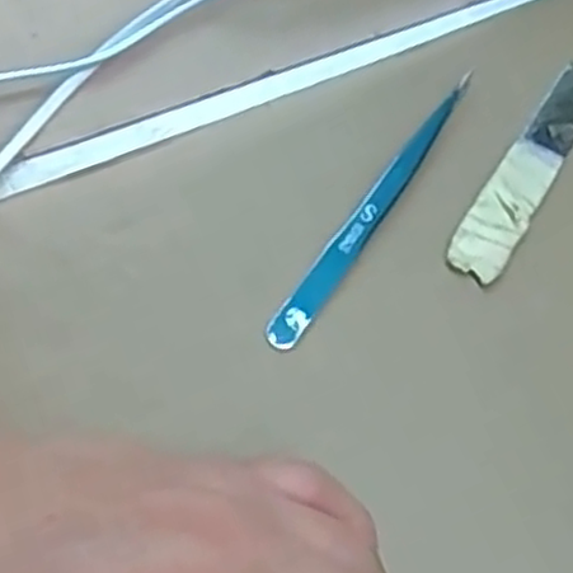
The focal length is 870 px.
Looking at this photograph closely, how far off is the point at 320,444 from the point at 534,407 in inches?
2.77

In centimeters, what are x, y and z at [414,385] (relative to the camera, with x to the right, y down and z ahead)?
(4.1, 3.2, 29.6)

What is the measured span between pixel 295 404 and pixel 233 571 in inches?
3.21

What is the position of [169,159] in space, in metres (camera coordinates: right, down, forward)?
(-0.043, -0.047, 0.317)

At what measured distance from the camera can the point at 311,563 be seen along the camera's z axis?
0.757 feet

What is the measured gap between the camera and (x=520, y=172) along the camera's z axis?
325mm

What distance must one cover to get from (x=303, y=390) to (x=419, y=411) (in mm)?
38

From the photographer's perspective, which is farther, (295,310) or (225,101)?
(225,101)

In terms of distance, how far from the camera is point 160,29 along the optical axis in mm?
335

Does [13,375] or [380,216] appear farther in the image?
[380,216]

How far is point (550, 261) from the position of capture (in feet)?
1.024

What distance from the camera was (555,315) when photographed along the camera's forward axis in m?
0.307

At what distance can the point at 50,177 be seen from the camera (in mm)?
311

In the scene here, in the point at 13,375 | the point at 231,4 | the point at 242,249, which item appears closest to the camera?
the point at 13,375

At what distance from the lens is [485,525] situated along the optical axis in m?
0.285

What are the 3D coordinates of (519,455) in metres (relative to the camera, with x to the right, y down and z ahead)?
(0.072, 0.053, 0.292)

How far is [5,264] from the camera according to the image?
293mm

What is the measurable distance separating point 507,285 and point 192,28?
0.154 m

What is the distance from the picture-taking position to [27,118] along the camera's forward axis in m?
0.316

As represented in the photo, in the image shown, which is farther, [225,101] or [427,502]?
[225,101]

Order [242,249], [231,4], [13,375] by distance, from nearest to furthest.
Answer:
[13,375] < [242,249] < [231,4]

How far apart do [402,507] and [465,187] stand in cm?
11.4

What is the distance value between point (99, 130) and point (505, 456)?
0.596 ft
